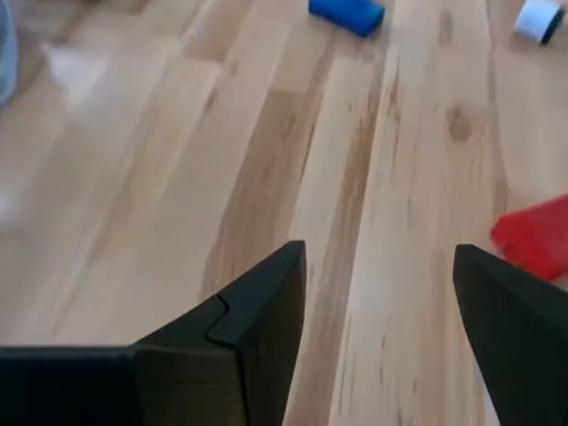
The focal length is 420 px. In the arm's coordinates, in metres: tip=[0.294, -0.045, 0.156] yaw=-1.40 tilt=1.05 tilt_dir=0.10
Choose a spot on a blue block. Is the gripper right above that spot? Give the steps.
Blue block: pixel (338, 4)
Going straight down, the gripper lands at: (331, 403)
Offset right in the picture ~ -0.004 m
Offset up in the picture ~ 0.311 m
Picture right, in the arm's axes = (cos(yaw), sin(yaw)) = (cos(-1.40), sin(-1.40)) = (0.170, -0.985)
Picture up, in the arm's axes = (-sin(yaw), cos(yaw)) = (0.985, 0.170)
Move = offset right * picture right + offset up * picture up = -0.004 * (0.170, -0.985) + 0.311 * (0.985, 0.170) = (0.306, 0.057) m
Goal = tip + move = (0.294, -0.045) + (0.306, 0.057) = (0.600, 0.012) m
Distance to move = sqrt(0.306**2 + 0.057**2) = 0.311 m
Lined up (within 0.02 m)? 0.311 >= 0.02, so no
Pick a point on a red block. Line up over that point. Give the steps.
Red block: pixel (553, 239)
Going straight down, the gripper lands at: (331, 403)
Offset right in the picture ~ 0.126 m
Offset up in the picture ~ 0.082 m
Picture right, in the arm's axes = (cos(yaw), sin(yaw)) = (cos(-1.40), sin(-1.40)) = (0.170, -0.985)
Picture up, in the arm's axes = (-sin(yaw), cos(yaw)) = (0.985, 0.170)
Move = offset right * picture right + offset up * picture up = 0.126 * (0.170, -0.985) + 0.082 * (0.985, 0.170) = (0.102, -0.110) m
Goal = tip + move = (0.294, -0.045) + (0.102, -0.110) = (0.396, -0.155) m
Distance to move = sqrt(0.102**2 + (-0.110)**2) = 0.150 m
Lined up to begin with (within 0.02 m)? 0.150 >= 0.02, so no
